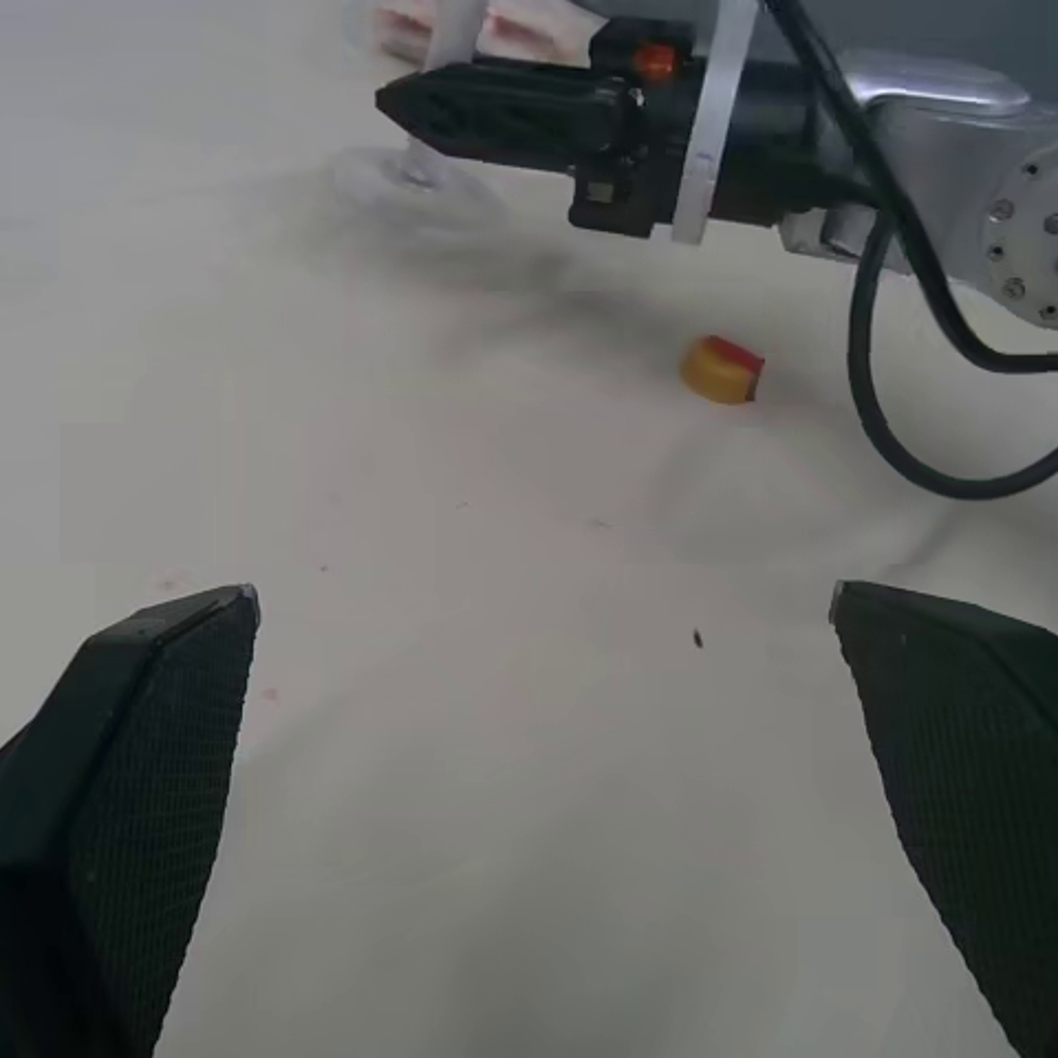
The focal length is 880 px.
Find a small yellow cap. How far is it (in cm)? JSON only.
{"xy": [724, 366], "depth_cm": 32.5}
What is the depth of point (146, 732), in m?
0.070
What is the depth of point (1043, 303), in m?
0.256
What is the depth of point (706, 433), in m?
0.311
